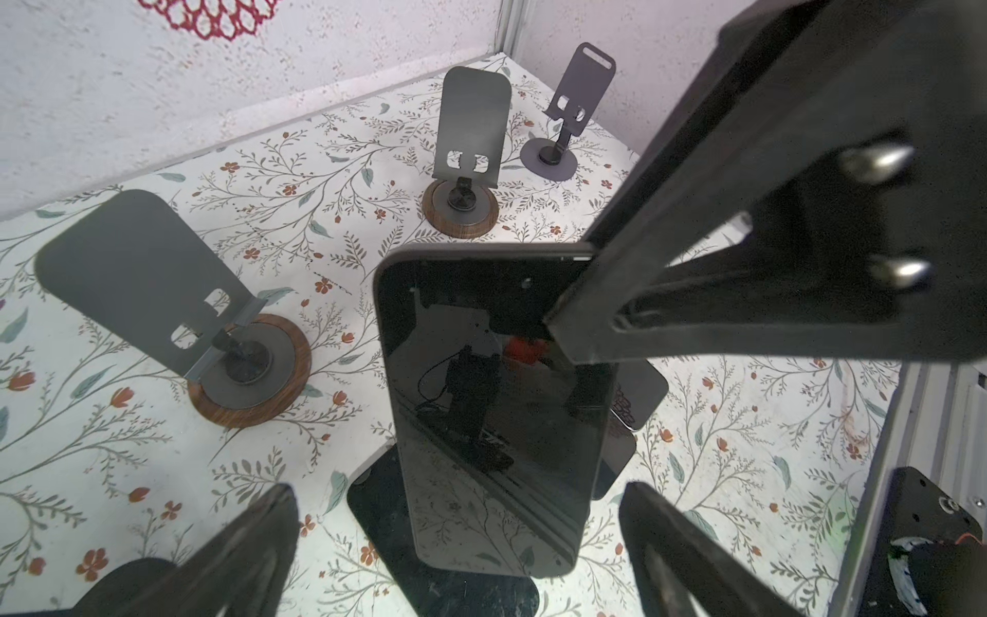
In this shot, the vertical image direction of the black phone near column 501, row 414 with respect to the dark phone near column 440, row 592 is up.
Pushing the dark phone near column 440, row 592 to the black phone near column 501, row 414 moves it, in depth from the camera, closer
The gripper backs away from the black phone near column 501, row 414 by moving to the left.
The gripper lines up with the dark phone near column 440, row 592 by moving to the left.
